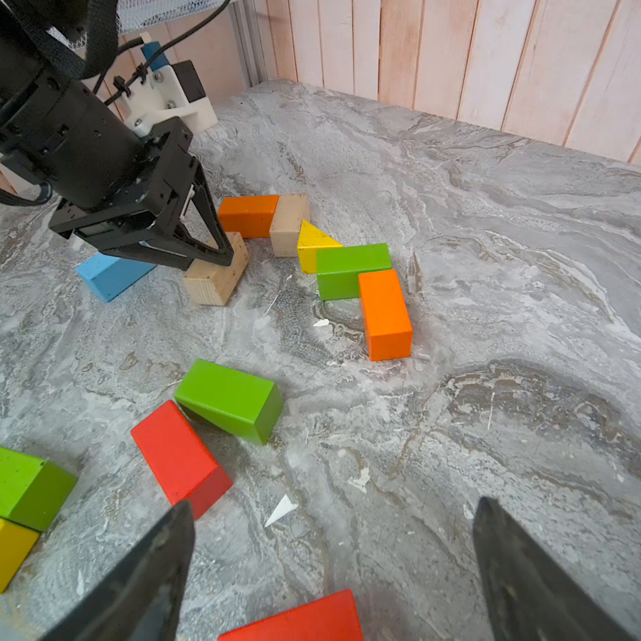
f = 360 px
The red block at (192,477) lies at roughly 19.5 cm from the camera.
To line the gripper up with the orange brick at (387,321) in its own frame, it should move 3.3 cm to the right and 2.6 cm down.
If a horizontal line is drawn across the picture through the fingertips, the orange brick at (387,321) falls above it.
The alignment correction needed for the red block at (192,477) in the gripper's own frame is 8.0 cm to the left and 7.2 cm down.
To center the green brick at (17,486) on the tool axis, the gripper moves 17.9 cm to the left and 8.1 cm down.
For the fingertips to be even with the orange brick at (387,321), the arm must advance 15.8 cm.
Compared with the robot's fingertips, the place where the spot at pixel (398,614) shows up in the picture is lower.
